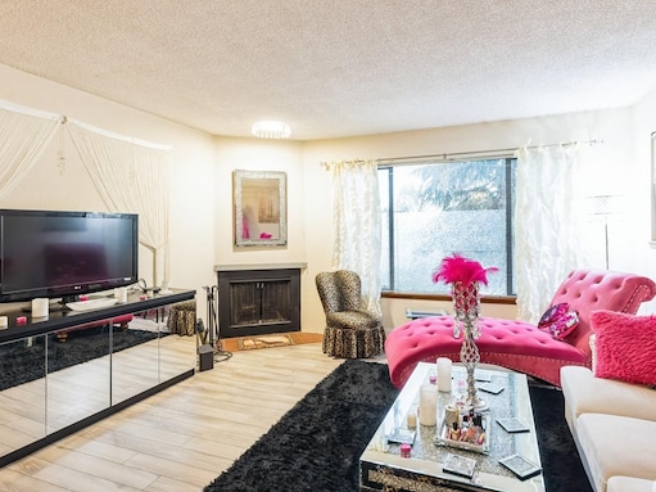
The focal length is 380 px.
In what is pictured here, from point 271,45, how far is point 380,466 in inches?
93.2

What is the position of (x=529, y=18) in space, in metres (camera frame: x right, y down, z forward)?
(1.12, -1.27, 2.04)

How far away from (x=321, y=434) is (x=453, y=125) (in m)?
3.49

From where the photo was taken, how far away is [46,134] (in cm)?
290

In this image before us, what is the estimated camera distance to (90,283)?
9.78 feet

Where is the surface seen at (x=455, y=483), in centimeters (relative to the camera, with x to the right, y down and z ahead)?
(47, 87, 140)

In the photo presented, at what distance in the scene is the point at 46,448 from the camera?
2419 mm

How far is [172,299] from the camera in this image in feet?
11.1

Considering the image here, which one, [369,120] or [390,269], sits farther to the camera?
[390,269]

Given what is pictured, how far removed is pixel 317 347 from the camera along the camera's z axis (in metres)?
4.42

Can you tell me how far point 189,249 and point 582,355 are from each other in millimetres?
3847

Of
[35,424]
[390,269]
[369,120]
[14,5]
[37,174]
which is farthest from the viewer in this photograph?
[390,269]

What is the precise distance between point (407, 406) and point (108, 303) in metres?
2.34

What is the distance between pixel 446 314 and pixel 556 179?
6.09ft

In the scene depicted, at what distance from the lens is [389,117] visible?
392 centimetres

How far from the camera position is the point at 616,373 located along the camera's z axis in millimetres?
2119

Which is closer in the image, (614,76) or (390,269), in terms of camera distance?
(614,76)

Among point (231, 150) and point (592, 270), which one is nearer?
point (592, 270)

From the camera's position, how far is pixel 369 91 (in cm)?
317

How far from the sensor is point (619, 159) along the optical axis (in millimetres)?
3709

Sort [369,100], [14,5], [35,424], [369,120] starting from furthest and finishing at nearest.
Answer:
[369,120], [369,100], [35,424], [14,5]

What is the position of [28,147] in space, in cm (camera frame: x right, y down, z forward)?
(-217, -72, 278)

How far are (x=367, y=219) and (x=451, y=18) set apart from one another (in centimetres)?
275
